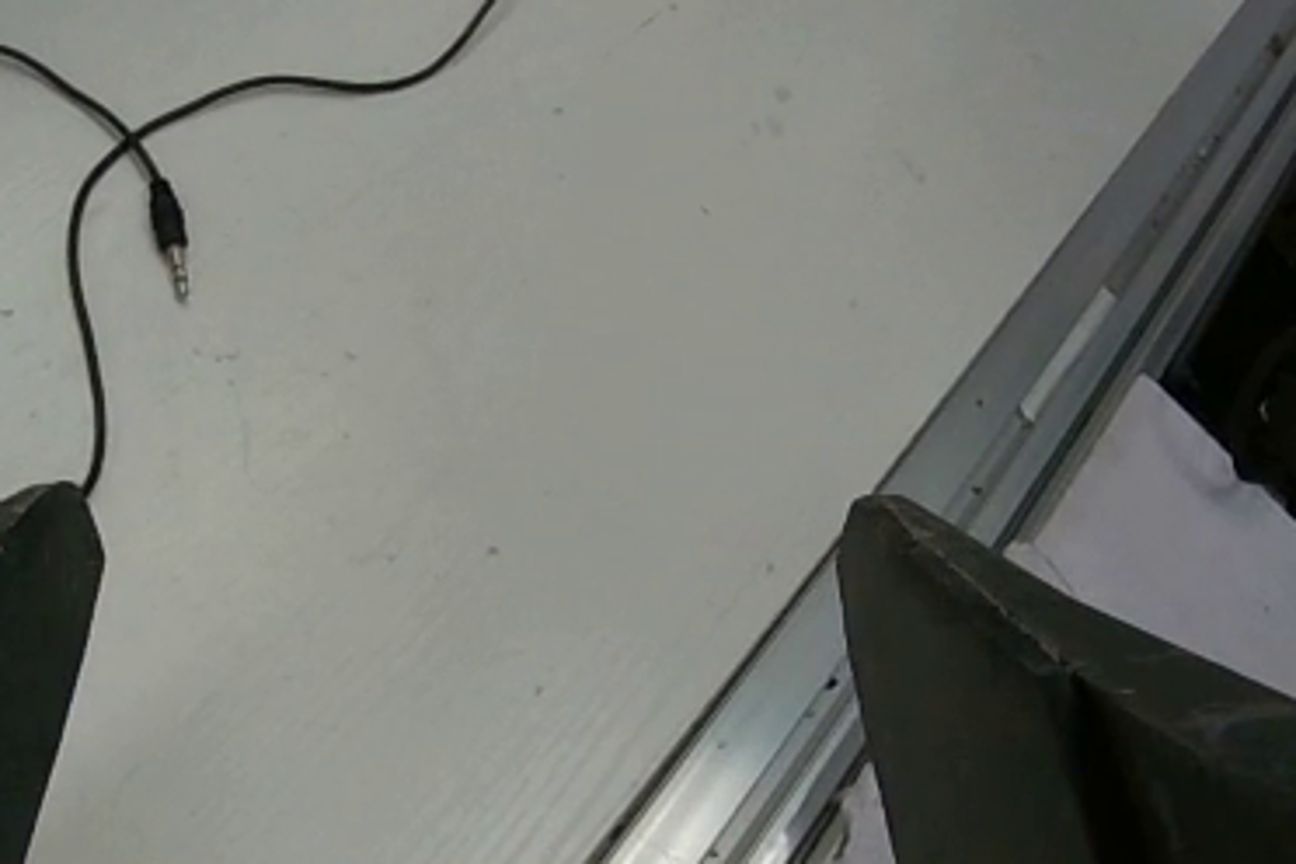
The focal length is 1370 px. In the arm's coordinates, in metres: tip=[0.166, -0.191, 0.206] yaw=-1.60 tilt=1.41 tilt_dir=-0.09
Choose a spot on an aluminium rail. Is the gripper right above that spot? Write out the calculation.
Aluminium rail: pixel (959, 461)
Going straight down, the gripper lands at: (209, 833)
Error right in the picture ≈ 0.219 m
Error up in the picture ≈ 0.126 m
Picture right, in the arm's axes = (cos(yaw), sin(yaw)) = (cos(-1.60), sin(-1.60)) = (-0.029, -1.000)
Picture up, in the arm's axes = (-sin(yaw), cos(yaw)) = (1.000, -0.029)
Move = error right × picture right + error up × picture up = 0.219 × (-0.029, -1.000) + 0.126 × (1.000, -0.029) = (0.120, -0.223) m
Target = tip + move = (0.166, -0.191) + (0.120, -0.223) = (0.286, -0.414) m
Distance to move = √(0.120² + (-0.223)²) = 0.253 m
Lined up (within 0.02 m)? 0.253 ≥ 0.02, so no
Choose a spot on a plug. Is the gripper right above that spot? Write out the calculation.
Plug: pixel (168, 249)
Going straight down, the gripper lands at: (209, 833)
Error right in the picture ≈ -0.028 m
Error up in the picture ≈ 0.147 m
Picture right, in the arm's axes = (cos(yaw), sin(yaw)) = (cos(-1.60), sin(-1.60)) = (-0.029, -1.000)
Picture up, in the arm's axes = (-sin(yaw), cos(yaw)) = (1.000, -0.029)
Move = error right × picture right + error up × picture up = -0.028 × (-0.029, -1.000) + 0.147 × (1.000, -0.029) = (0.148, 0.024) m
Target = tip + move = (0.166, -0.191) + (0.148, 0.024) = (0.314, -0.167) m
Distance to move = √(0.148² + 0.024²) = 0.150 m
Lined up (within 0.02 m)? 0.150 ≥ 0.02, so no
